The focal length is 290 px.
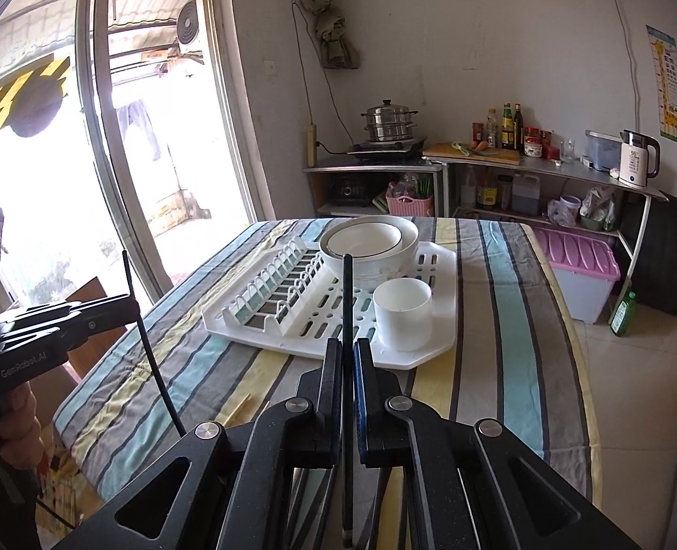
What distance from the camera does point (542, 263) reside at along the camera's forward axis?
0.43 metres

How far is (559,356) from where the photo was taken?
0.27 meters

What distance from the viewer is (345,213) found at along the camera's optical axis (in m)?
1.55

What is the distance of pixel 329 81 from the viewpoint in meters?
1.56

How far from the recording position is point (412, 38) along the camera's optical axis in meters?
1.19

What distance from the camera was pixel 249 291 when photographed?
1.520 feet

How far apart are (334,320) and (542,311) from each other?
0.31 metres

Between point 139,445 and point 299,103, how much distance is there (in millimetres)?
1557

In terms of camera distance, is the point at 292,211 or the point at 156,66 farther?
the point at 156,66

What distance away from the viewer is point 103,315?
135mm

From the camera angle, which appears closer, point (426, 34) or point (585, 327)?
point (585, 327)

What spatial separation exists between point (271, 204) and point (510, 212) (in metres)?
1.25

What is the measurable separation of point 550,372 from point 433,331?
160 mm

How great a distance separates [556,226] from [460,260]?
3.854 feet

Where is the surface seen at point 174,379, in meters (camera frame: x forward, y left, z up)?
(0.345, 0.234, -0.149)

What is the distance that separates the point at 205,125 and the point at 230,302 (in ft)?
8.94

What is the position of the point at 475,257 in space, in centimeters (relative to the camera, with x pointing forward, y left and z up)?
(48.3, -24.8, 3.2)

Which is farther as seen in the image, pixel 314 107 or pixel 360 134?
pixel 360 134

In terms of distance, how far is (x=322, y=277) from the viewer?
497mm

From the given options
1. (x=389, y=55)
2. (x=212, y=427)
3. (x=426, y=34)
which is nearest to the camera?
(x=212, y=427)

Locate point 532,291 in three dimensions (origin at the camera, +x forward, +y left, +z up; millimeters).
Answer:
(376, -303, -26)

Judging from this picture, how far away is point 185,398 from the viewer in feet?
1.03

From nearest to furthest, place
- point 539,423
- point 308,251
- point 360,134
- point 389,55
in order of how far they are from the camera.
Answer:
1. point 539,423
2. point 308,251
3. point 389,55
4. point 360,134
